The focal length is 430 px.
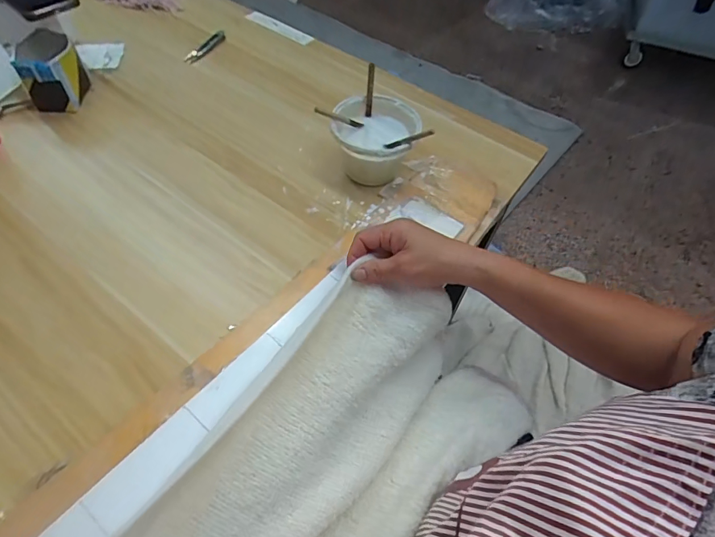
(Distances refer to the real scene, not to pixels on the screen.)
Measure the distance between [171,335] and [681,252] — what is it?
166.8 centimetres

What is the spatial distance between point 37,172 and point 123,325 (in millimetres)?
269

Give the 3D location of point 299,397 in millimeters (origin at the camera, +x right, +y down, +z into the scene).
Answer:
(-53, 118, 396)

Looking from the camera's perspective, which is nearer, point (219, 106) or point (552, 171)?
point (219, 106)

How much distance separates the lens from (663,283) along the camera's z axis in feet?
4.62

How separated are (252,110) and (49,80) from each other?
260 millimetres

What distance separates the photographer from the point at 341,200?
55.7 cm

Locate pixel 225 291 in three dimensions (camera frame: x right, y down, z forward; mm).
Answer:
(-142, 25, 470)

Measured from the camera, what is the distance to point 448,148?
0.63 metres

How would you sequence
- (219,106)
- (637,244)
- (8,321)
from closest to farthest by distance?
1. (8,321)
2. (219,106)
3. (637,244)

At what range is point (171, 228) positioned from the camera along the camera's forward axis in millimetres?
510

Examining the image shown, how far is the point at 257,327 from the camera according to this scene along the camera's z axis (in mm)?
446

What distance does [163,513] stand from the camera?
328 mm

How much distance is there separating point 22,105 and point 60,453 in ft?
1.64

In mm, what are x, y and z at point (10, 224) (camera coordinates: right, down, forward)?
(-399, -51, 500)

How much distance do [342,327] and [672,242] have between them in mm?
1556

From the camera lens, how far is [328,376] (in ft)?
1.34

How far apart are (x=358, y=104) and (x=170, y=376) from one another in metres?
0.38

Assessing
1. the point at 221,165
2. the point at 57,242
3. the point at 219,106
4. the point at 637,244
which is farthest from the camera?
the point at 637,244

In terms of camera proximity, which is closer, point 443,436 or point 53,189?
point 443,436

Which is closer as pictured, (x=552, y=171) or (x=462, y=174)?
(x=462, y=174)

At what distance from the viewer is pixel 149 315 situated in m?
0.45

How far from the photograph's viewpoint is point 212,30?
29.33 inches
